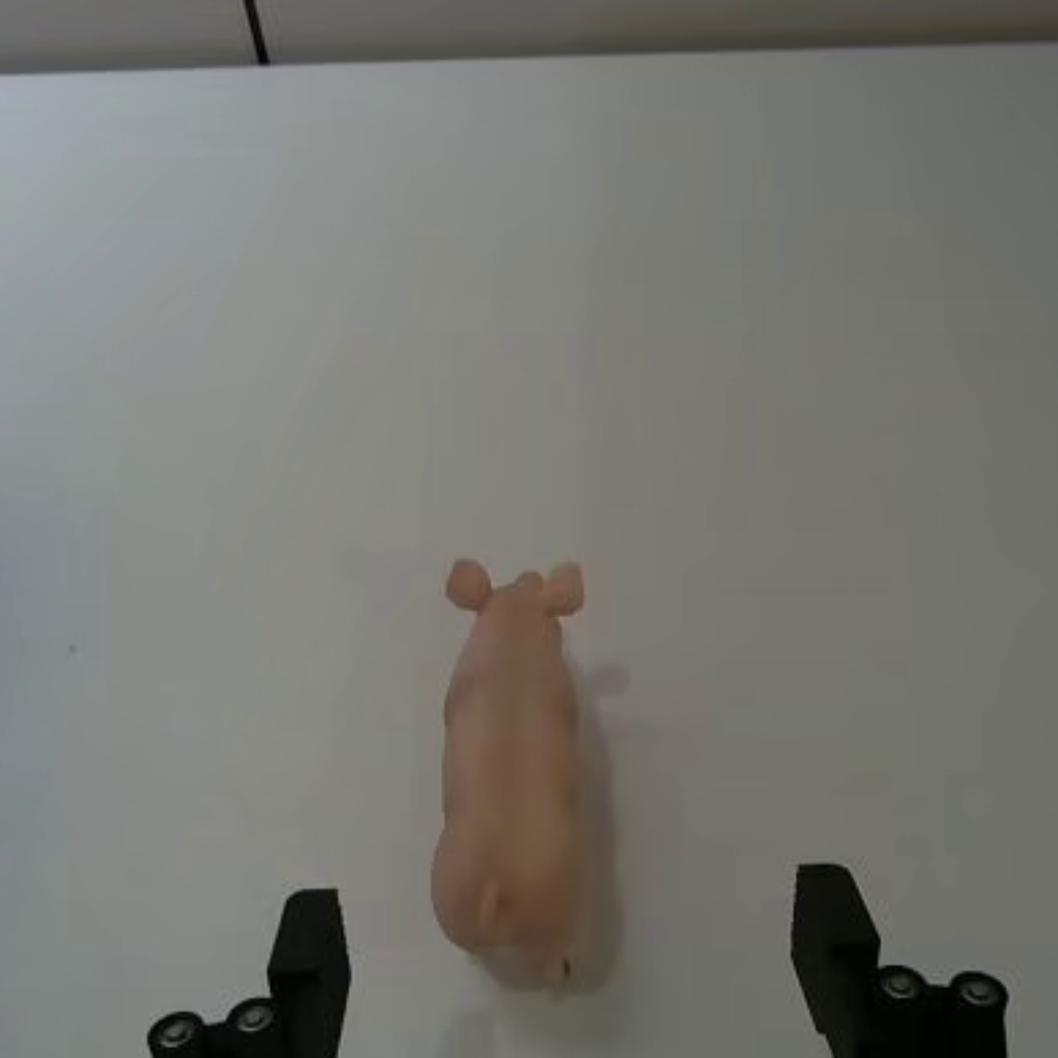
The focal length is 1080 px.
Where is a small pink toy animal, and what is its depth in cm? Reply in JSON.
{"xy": [508, 843], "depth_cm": 19.8}
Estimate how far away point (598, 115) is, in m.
0.420
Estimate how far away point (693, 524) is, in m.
0.301
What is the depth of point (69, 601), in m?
0.294
